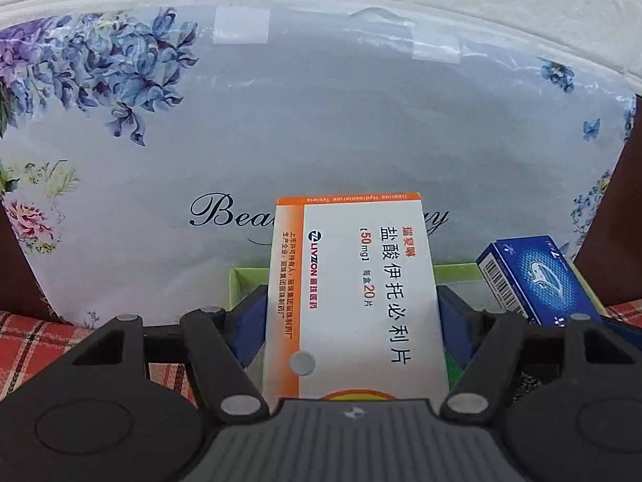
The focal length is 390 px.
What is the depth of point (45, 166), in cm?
18.9
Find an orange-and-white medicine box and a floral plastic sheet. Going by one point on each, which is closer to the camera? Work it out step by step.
Orange-and-white medicine box: pixel (353, 328), depth: about 12.8 cm
Floral plastic sheet: pixel (144, 139), depth: about 19.8 cm
Compare the depths: 12.8 < 19.8
Closer to the camera: orange-and-white medicine box
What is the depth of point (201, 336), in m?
0.086
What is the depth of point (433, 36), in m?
0.202
